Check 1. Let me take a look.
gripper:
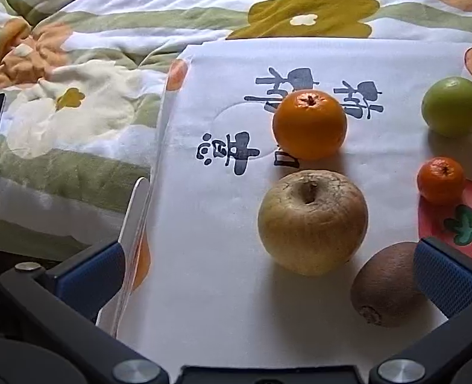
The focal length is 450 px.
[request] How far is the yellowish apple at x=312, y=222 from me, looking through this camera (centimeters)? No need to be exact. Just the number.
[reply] 27
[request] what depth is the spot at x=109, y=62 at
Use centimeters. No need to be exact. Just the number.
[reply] 80
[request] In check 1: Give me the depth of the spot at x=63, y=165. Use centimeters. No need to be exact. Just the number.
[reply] 65
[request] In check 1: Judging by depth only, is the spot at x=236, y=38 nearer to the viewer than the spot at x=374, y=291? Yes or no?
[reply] no
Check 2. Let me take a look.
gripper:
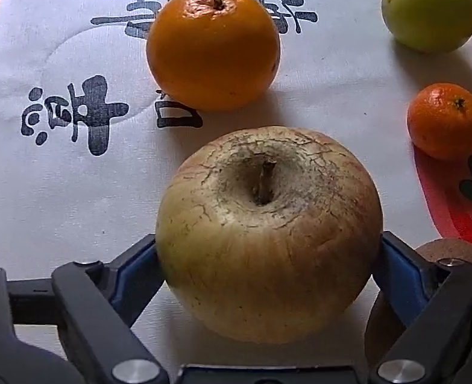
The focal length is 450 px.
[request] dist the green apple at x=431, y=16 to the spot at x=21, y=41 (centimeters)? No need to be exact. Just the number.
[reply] 23
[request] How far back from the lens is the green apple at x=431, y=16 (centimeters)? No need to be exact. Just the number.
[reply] 20
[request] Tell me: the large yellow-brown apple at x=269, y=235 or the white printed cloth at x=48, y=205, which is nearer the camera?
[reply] large yellow-brown apple
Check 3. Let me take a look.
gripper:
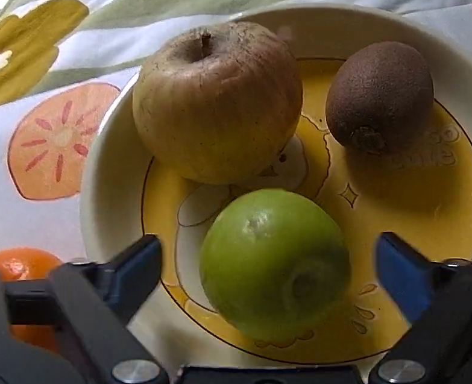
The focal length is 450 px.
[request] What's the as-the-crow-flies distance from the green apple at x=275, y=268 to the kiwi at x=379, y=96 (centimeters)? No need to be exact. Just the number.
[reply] 9
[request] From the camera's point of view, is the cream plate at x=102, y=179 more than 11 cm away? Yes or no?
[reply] yes
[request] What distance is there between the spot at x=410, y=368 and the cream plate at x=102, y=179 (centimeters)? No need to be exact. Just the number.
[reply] 16
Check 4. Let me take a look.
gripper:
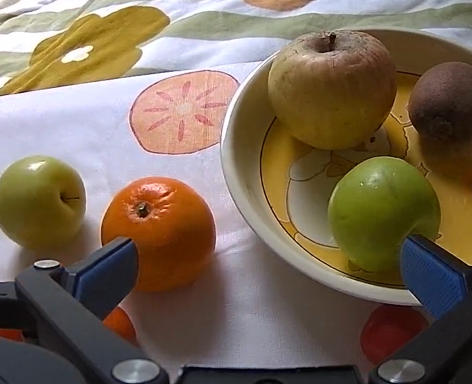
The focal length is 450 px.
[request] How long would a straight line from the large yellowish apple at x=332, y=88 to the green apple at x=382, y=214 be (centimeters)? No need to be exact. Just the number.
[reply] 7
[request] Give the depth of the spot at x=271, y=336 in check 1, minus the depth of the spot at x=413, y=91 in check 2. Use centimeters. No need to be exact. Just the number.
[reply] 7
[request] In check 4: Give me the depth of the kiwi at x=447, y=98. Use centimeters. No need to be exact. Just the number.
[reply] 23
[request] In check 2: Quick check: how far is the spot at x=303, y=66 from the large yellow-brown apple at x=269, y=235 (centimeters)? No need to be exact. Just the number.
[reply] 14
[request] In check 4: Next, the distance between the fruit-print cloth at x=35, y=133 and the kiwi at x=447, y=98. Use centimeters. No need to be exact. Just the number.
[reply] 28
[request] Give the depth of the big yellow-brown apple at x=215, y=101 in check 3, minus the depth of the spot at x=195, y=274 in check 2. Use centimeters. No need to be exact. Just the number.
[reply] 4
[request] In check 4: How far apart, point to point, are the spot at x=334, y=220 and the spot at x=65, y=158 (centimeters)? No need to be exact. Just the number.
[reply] 19
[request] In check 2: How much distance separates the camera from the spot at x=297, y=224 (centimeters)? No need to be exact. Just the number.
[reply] 11
